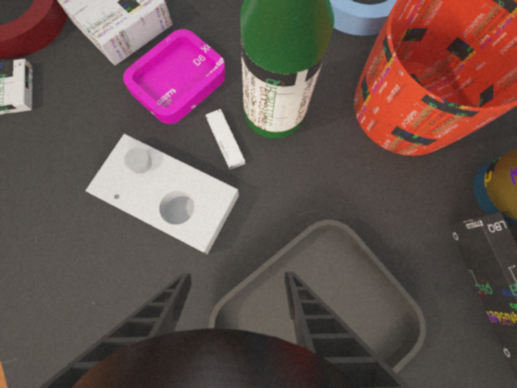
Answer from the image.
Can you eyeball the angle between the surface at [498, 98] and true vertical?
Approx. 3°
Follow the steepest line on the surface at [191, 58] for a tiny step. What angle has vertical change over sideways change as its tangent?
Approx. 0°
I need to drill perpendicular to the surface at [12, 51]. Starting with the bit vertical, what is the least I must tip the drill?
Approx. 90°
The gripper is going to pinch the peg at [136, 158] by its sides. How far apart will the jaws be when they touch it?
Approx. 0.021 m
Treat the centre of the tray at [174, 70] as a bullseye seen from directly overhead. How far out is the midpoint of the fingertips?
Approx. 0.210 m
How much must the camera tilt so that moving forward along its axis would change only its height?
Approx. 15°
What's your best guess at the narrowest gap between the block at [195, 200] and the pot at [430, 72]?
Approx. 0.140 m
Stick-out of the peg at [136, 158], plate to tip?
Approx. 0.010 m
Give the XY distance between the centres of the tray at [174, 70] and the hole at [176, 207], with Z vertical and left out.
Approx. 0.140 m
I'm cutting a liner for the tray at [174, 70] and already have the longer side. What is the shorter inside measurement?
Approx. 0.053 m
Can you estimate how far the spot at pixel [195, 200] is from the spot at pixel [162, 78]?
Approx. 0.138 m
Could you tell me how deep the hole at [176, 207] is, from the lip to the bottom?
Approx. 0.019 m
